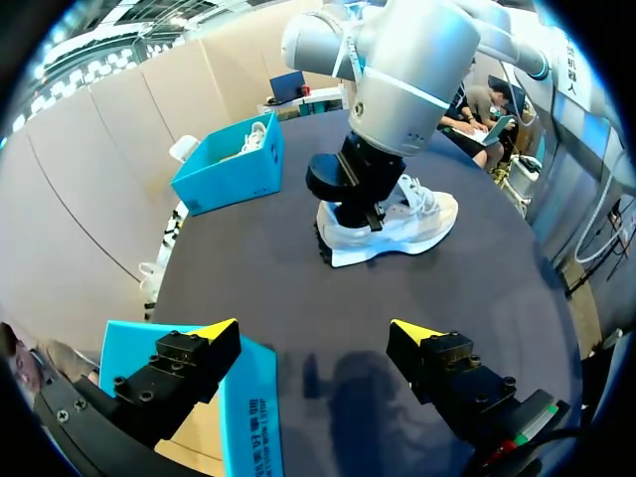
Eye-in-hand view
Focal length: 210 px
the spot at (220, 121) depth value (centimeters) ... 223.5
the spot at (202, 278) depth value (centimeters) ... 42.4
the spot at (176, 178) depth value (centimeters) ... 50.6
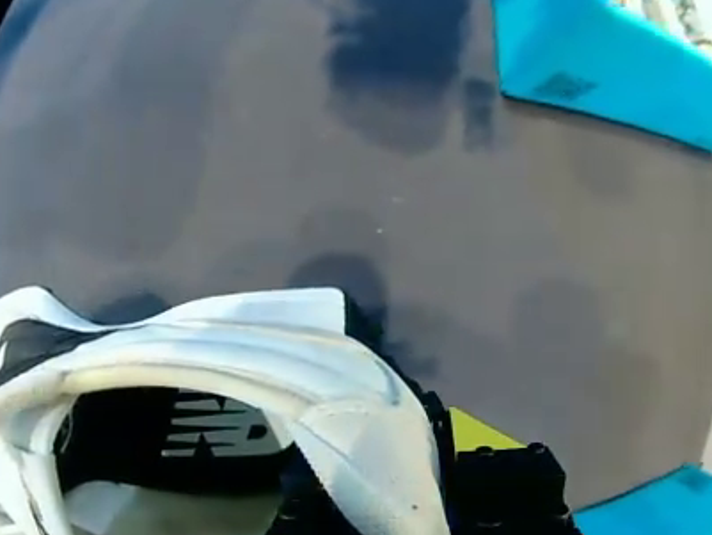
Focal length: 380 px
the spot at (517, 127) depth value (centimeters) ... 26.9
the spot at (467, 173) depth value (centimeters) ... 26.8
the spot at (398, 361) depth value (centimeters) ... 27.1
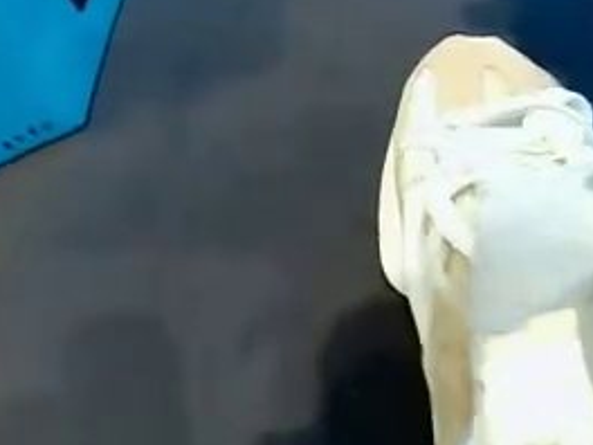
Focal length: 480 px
the spot at (257, 428) depth value (centimeters) ... 20.5
the spot at (272, 212) depth value (centimeters) ... 24.7
the spot at (30, 183) depth value (centimeters) ... 30.3
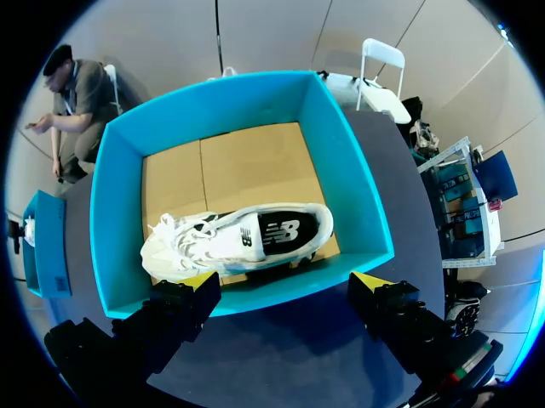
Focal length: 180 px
the spot at (239, 132) depth value (centimeters) ... 33.2
the spot at (429, 196) depth value (centimeters) ... 102.9
the spot at (236, 328) depth value (centimeters) ... 25.4
